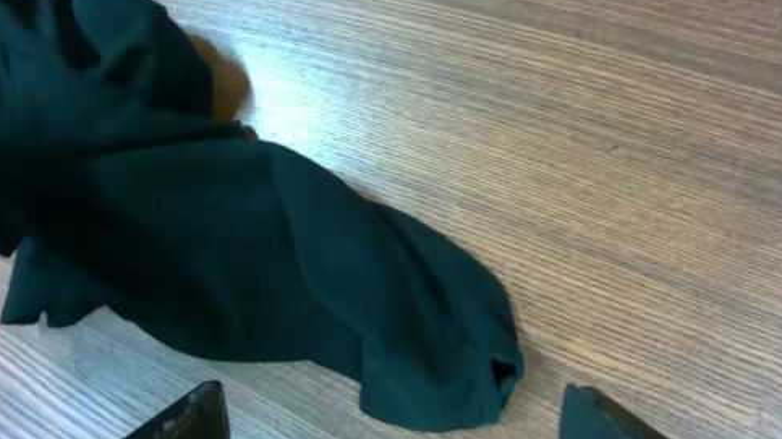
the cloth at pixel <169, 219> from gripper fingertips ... 0.22 m
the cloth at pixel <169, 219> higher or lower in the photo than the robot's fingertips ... higher
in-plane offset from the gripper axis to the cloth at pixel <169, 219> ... 0.13 m to the left, 0.05 m down
